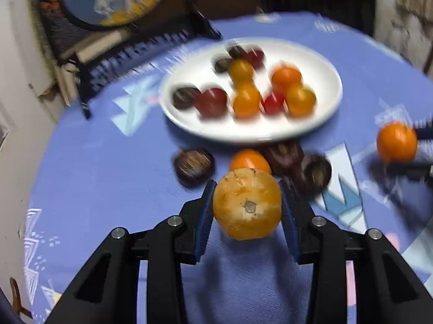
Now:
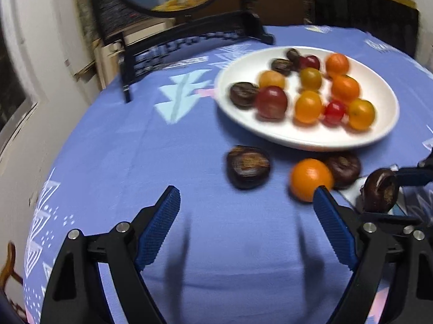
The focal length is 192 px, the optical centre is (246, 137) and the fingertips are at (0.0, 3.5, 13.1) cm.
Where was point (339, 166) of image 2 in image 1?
[278, 156]
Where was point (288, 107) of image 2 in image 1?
[228, 104]
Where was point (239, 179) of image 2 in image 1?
[185, 180]
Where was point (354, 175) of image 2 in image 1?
[294, 162]
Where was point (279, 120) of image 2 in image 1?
[221, 118]
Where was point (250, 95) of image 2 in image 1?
[191, 99]
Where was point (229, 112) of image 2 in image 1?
[172, 118]
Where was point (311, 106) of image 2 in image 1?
[248, 100]
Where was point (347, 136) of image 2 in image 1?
[289, 124]
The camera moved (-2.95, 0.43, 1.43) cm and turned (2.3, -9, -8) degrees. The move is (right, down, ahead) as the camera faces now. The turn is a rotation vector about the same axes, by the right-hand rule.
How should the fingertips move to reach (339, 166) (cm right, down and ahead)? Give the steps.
In image 1: (278, 156)
Lens distortion: too large to triangulate
Estimated depth ≈ 15.7 cm
Right of the camera ≈ 8.4 cm
Down from the camera ≈ 2.6 cm
From the fingertips = (right, down, depth) − fingertips = (8.4, 2.6, 15.7) − (0.0, 3.5, 13.1) = (8.4, -0.9, 2.6) cm
Is that point where the fingertips would close? no
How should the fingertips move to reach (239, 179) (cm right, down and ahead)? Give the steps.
In image 1: (185, 180)
Lens distortion: too large to triangulate
Estimated depth ≈ 16.2 cm
Right of the camera = (x − centre x) × depth / focal length = (239 − 246) × 16.2 / 192 = -0.6 cm
Down from the camera = (y − centre y) × depth / focal length = (179 − 137) × 16.2 / 192 = 3.5 cm
From the fingertips = (right, down, depth) − fingertips = (-0.6, 3.5, 16.2) − (0.0, 3.5, 13.1) = (-0.6, 0.0, 3.1) cm
Is that point where the fingertips would close? no
